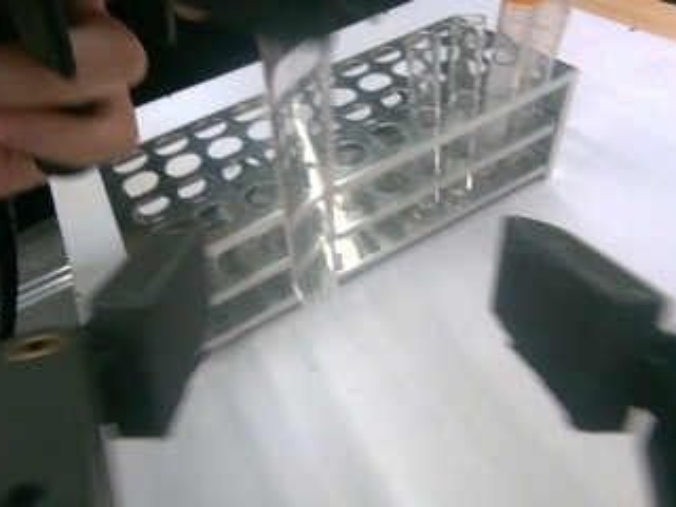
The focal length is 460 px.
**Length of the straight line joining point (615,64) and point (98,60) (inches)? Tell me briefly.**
Close to 15.2 inches.

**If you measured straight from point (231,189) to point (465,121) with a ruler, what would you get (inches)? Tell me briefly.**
About 4.7 inches, straight-line.

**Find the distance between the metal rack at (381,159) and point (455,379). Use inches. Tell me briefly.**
Straight line: 4.3 inches.

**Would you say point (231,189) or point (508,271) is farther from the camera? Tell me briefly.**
It would be point (231,189).

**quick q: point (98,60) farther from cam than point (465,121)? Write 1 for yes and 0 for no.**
0

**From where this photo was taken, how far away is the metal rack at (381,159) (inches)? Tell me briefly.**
Roughly 8.5 inches from the viewpoint.

